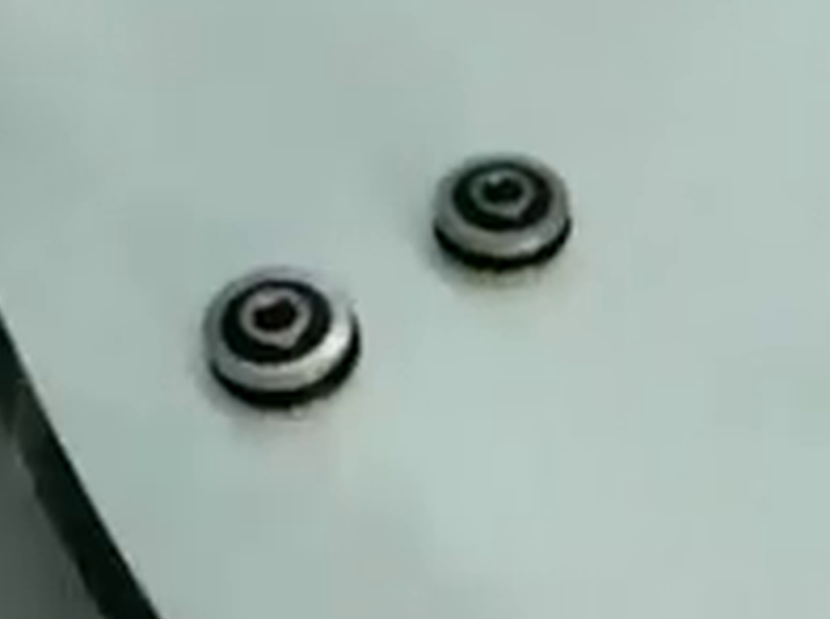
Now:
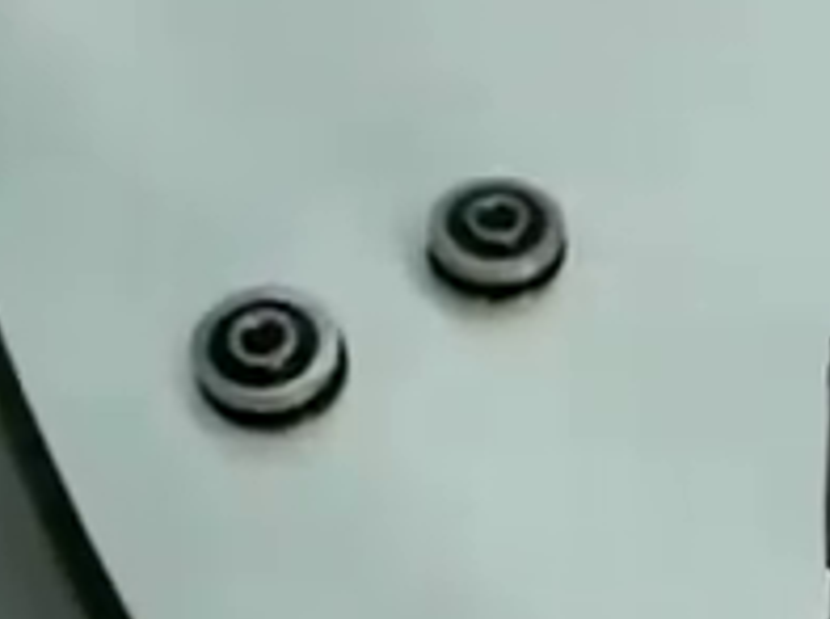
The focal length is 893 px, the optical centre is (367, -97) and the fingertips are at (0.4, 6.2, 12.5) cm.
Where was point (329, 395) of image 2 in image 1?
[342, 373]
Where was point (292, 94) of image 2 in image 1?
[290, 82]
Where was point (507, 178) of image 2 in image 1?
[511, 155]
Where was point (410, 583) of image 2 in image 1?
[434, 559]
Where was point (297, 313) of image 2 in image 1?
[308, 292]
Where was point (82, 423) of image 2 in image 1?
[91, 405]
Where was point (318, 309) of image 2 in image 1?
[329, 287]
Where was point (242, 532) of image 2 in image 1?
[258, 512]
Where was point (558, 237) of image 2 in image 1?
[562, 211]
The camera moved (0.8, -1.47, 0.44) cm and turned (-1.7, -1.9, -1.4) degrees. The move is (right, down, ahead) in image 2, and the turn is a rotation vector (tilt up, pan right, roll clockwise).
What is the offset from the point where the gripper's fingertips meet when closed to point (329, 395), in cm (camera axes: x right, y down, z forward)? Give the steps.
In image 1: (342, 373)
Lens distortion: too large to triangulate
Depth by eye ≈ 22.2 cm
Right of the camera ≈ -1.0 cm
Down from the camera ≈ 13.7 cm
From the fingertips = (right, down, depth) − fingertips = (-1.0, 13.7, 22.2) − (0.4, 6.2, 12.5) = (-1.4, 7.5, 9.7) cm
Between the fingers? no
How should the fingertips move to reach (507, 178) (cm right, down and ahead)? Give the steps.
In image 1: (511, 155)
Lens distortion: too large to triangulate
Depth by eye ≈ 27.8 cm
Right of the camera ≈ 4.6 cm
Down from the camera ≈ 9.0 cm
From the fingertips = (right, down, depth) − fingertips = (4.6, 9.0, 27.8) − (0.4, 6.2, 12.5) = (4.2, 2.8, 15.3) cm
Between the fingers? no
